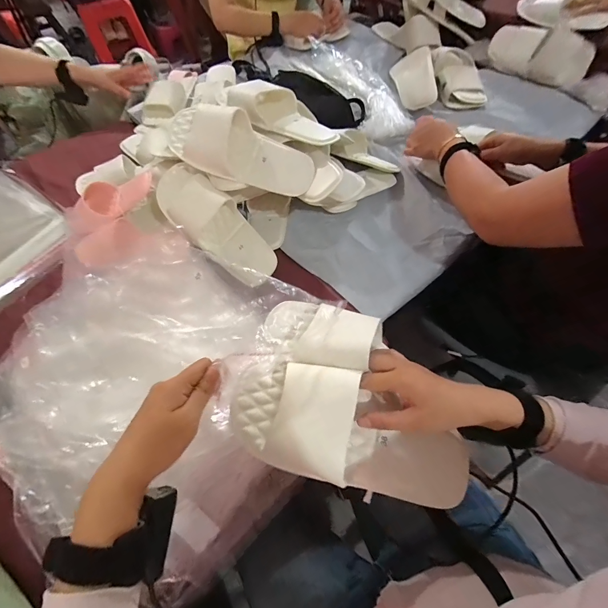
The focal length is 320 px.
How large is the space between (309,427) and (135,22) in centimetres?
239.1

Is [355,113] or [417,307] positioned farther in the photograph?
[355,113]

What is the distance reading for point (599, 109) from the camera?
74.3 cm

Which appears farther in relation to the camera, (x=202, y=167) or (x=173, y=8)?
(x=173, y=8)

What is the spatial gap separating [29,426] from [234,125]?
0.543m

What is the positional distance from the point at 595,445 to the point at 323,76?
39.62 inches

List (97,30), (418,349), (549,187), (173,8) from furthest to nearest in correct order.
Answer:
(97,30)
(173,8)
(418,349)
(549,187)

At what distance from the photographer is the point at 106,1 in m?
1.644

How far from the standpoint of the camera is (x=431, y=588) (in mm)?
344

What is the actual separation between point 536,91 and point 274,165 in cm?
72.7

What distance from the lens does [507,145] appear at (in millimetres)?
620

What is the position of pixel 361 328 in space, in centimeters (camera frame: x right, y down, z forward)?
(7.0, 3.0, 39.1)

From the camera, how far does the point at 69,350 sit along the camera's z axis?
0.491 meters

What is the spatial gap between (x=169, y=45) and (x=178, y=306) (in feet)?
7.408

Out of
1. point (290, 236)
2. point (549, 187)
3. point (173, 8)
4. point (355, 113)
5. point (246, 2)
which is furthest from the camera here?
point (173, 8)

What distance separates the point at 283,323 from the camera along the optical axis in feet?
1.309

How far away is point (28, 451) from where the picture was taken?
16.88 inches

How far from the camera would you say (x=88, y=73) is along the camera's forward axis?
79.1 cm

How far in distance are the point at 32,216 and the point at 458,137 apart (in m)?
0.876

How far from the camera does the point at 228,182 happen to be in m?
0.564

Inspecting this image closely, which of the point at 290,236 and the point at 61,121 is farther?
the point at 61,121

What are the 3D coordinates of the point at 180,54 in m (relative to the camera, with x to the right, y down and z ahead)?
(-0.785, -1.587, 2.009)

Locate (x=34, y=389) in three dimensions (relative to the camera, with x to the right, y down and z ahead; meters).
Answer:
(-0.393, 0.124, 0.470)
